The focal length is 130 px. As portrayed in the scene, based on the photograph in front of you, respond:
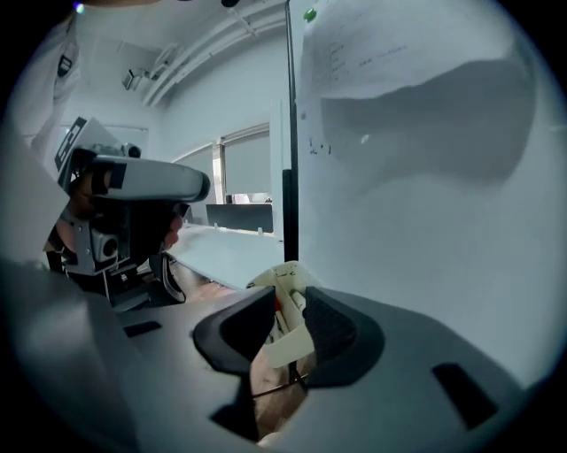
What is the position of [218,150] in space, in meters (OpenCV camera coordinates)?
(-0.799, -0.832, 1.354)

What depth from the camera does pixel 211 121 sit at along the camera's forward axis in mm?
1222

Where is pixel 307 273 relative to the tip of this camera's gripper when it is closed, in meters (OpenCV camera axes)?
(0.042, 0.034, 0.110)

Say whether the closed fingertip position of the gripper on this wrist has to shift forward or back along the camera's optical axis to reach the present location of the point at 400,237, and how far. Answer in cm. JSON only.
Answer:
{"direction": "back", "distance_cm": 2.3}

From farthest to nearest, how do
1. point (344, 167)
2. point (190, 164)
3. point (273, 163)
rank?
point (190, 164) > point (273, 163) > point (344, 167)

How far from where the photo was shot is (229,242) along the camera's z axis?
0.977m

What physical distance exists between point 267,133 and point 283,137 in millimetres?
284

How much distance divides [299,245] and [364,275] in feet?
0.436

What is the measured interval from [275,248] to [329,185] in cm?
76.5

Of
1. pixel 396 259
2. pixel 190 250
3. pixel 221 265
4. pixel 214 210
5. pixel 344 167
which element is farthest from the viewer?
pixel 214 210

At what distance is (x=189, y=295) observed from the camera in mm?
1305

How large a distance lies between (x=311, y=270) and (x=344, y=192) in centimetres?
13.6

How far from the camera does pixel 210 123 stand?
1.233m

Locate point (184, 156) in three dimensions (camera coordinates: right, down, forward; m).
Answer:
(-1.469, -0.950, 1.536)

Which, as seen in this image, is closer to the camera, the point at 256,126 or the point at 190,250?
the point at 190,250

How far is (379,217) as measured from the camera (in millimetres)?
99

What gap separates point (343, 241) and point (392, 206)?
66 mm

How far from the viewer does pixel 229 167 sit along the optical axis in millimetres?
1370

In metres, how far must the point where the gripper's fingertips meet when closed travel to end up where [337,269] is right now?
0.083

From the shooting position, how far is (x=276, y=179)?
41.28 inches

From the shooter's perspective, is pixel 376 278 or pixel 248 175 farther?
pixel 248 175

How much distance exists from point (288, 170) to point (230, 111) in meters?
1.501

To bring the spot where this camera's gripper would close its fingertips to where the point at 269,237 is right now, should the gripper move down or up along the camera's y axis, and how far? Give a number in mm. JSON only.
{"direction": "down", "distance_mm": 71}

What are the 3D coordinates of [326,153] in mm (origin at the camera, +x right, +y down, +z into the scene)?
(47, -82, 146)

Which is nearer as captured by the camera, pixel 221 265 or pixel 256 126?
pixel 221 265

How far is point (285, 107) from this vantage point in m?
0.886

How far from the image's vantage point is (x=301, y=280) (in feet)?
0.721
